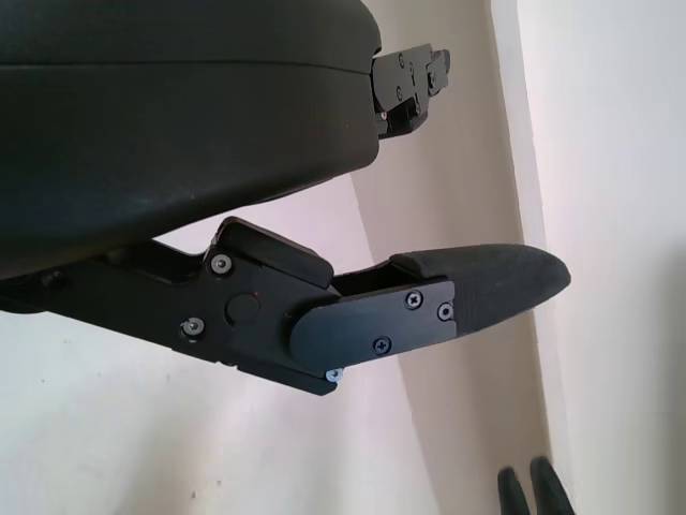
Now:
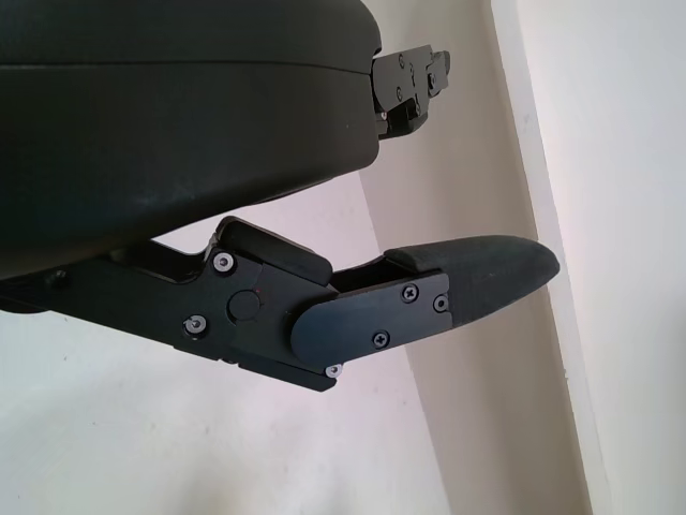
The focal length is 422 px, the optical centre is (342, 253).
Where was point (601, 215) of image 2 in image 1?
[582, 171]
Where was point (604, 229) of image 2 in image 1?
[583, 185]
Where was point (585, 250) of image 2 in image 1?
[563, 206]
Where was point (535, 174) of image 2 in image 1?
[517, 127]
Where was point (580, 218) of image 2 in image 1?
[560, 173]
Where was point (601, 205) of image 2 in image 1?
[583, 161]
